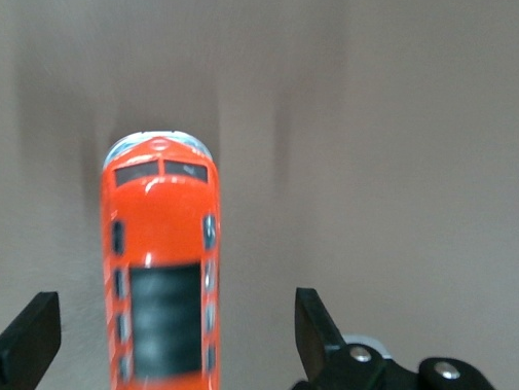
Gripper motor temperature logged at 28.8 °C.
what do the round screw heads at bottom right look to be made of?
Shiny metal
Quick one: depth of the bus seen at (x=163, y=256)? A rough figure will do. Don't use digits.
one hundred forty-six millimetres
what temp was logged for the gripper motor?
It was logged at 28.8 °C.
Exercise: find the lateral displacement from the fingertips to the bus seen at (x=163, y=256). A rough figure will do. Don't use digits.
five millimetres to the left
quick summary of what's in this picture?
An orange toy vehicle seen from above on a plain grey surface.
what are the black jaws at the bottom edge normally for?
They're for gripping and holding objects.
